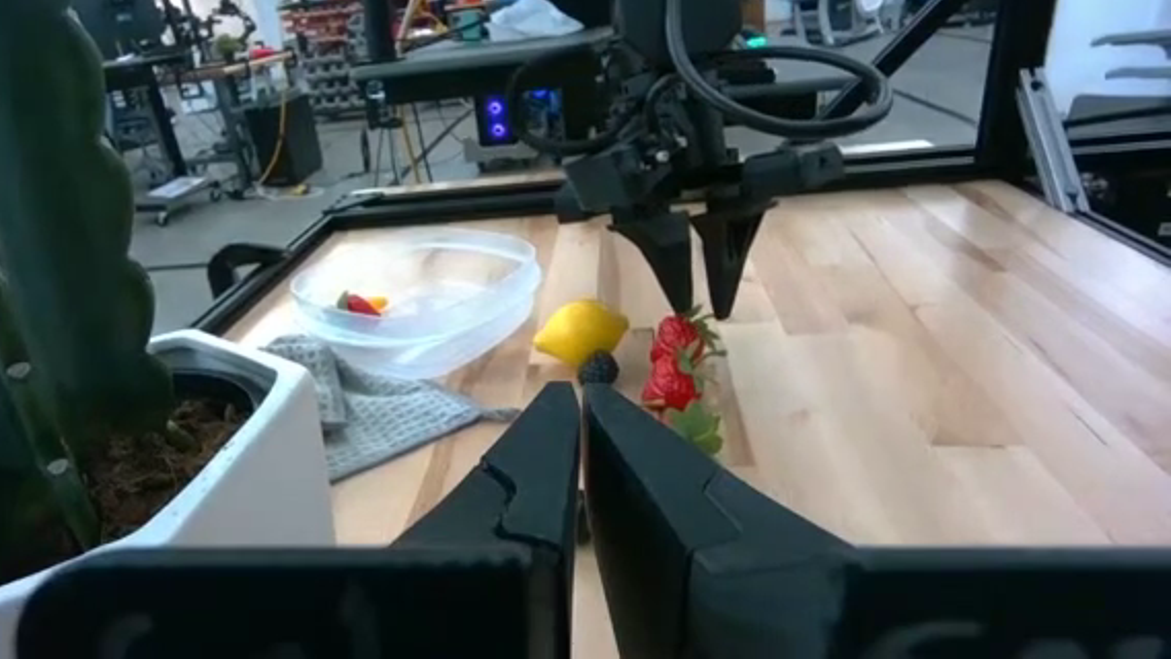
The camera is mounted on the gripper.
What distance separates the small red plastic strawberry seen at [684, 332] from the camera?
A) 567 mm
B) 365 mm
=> B)
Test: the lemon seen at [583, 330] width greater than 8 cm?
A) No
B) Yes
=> A)
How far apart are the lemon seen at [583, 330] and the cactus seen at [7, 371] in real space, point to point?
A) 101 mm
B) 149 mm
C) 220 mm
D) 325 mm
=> D)
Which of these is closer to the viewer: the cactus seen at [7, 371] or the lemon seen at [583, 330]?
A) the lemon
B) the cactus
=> B)
